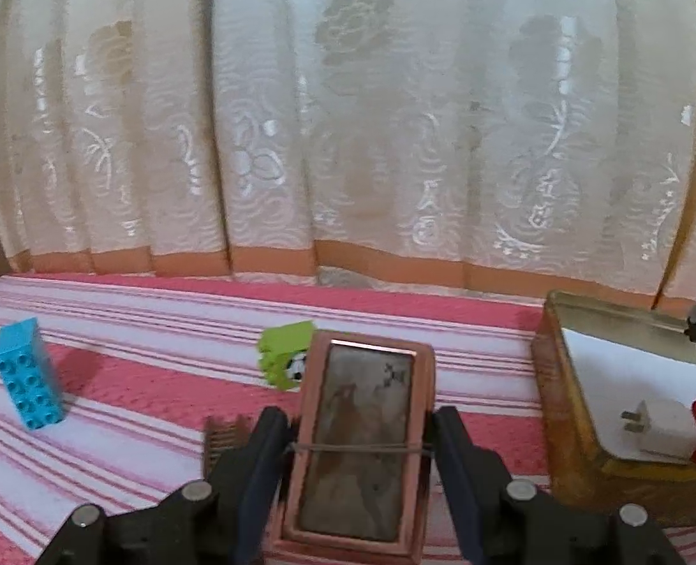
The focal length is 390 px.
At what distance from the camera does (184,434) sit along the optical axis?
0.681ft

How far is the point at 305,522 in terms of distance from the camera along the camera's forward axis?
0.308ft

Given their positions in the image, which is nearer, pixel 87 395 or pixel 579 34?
pixel 87 395

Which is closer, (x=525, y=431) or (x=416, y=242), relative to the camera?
(x=525, y=431)

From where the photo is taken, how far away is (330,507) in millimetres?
95

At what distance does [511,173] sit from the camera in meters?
0.34

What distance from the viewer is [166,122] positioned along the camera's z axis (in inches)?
12.73

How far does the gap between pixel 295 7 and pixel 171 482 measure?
1.334 ft

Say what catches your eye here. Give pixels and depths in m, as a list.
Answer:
- green football block (282, 358): 0.244 m
- striped bedspread (147, 366): 0.265 m
- patterned curtain (370, 105): 0.332 m
- blue brick (27, 376): 0.176 m
- white plug adapter (660, 425): 0.181 m
- copper-framed rectangular case (356, 444): 0.102 m

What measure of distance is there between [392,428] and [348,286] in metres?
0.32

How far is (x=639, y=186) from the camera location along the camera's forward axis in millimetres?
332

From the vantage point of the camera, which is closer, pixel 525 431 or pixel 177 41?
pixel 525 431

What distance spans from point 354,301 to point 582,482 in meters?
0.26

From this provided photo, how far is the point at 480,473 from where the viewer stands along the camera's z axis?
79mm

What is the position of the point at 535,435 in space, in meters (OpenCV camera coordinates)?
(0.122, 0.098, 0.218)

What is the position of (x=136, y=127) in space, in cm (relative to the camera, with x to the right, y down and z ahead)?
(-21.3, -16.1, 33.1)

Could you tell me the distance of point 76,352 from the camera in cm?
27.0

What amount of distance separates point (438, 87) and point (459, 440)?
0.30 m
